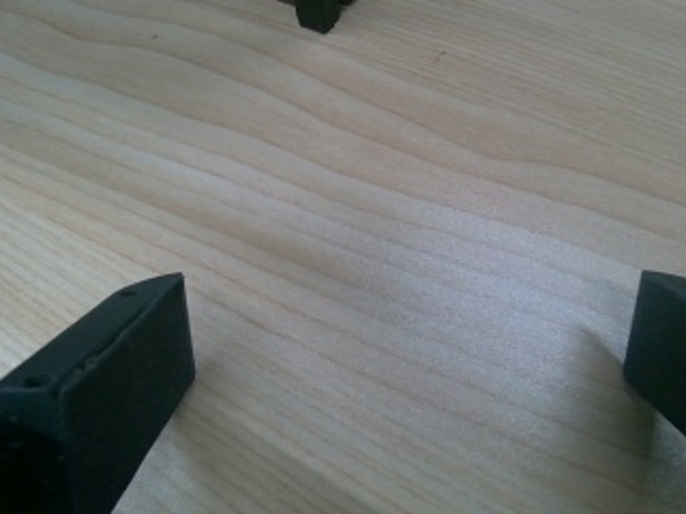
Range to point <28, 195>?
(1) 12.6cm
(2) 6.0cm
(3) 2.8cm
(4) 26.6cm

(1)

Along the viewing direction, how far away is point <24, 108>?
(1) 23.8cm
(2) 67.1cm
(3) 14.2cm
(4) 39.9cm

(3)

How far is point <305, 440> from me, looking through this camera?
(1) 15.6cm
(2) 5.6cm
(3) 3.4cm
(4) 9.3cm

(4)

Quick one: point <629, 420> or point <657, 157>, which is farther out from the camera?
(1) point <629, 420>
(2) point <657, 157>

(2)

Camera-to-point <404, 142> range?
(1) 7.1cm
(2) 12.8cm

(2)

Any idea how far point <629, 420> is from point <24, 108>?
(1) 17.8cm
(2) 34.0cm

(1)

